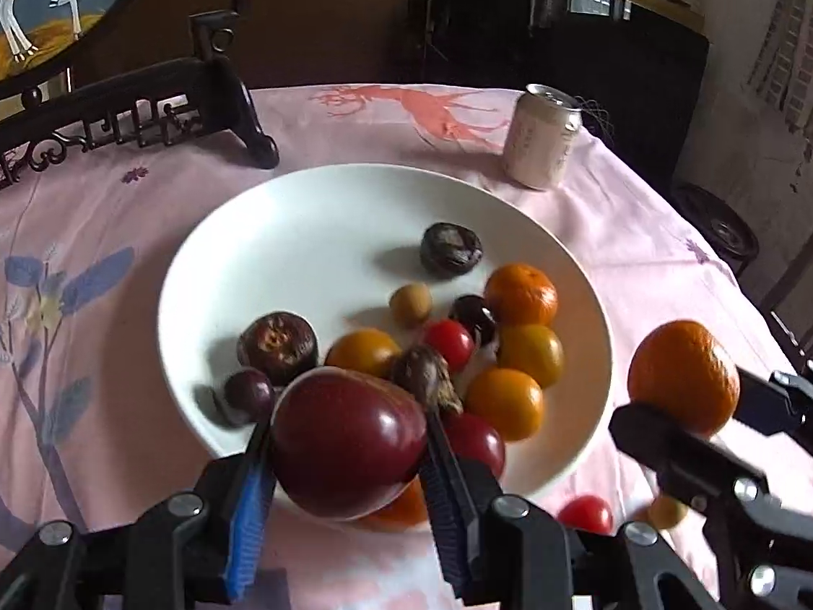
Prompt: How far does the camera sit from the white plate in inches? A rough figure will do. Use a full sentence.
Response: The image puts the white plate at a depth of 12 inches.

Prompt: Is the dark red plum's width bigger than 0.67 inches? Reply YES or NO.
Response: YES

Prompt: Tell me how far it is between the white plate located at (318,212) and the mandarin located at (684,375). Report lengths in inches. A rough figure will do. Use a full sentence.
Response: The white plate and the mandarin sit about 10 inches from each other.

